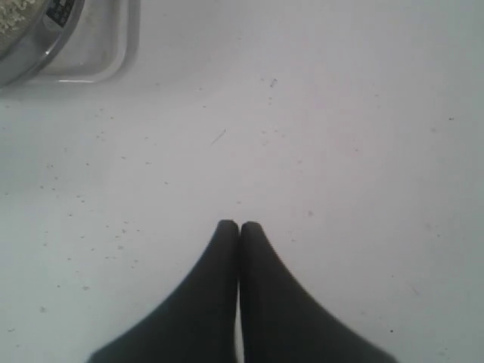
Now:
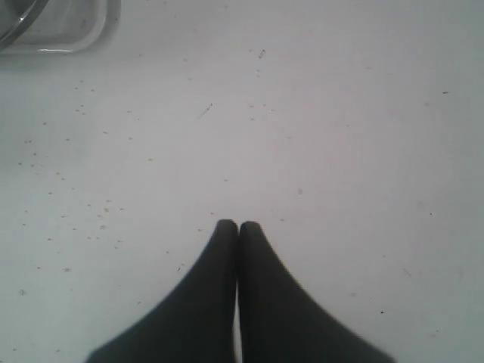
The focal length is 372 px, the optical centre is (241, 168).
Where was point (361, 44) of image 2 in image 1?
[366, 73]
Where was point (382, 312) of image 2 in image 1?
[391, 331]
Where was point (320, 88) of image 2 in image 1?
[327, 114]
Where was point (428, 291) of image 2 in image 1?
[436, 313]
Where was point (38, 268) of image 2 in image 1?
[58, 287]
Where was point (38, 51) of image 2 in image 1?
[62, 80]
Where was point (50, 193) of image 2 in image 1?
[70, 215]
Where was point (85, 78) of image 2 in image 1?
[105, 106]
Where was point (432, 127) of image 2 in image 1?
[436, 152]
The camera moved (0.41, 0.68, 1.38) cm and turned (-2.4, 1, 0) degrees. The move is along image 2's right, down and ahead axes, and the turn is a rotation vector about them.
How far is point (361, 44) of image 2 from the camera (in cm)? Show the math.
Same point in image 1: (366, 73)
Lens distortion: small
Corrected for the turn = (366, 73) rotated by (2.4, -1, 0) degrees = (360, 57)
Disparity in y = 57 - 44 = 13 px
Pixels from centre = 57 - 168 = -111 px
Depth = (focal length · move down - pixels from centre · move ahead) / disparity = (372 · 0.68 - (-111) · 1.38) / 13 = (252.96 - (-153.18)) / 13 = 406.14 / 13 = 31.2 cm
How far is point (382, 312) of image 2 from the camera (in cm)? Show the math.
Same point in image 1: (391, 331)
Lens distortion: small
Corrected for the turn = (391, 331) rotated by (2.4, -1, 0) degrees = (381, 312)
Disparity in x = 381 - 382 = -1 px, too small to triangulate
Depth by eye ≈ 29.4 cm
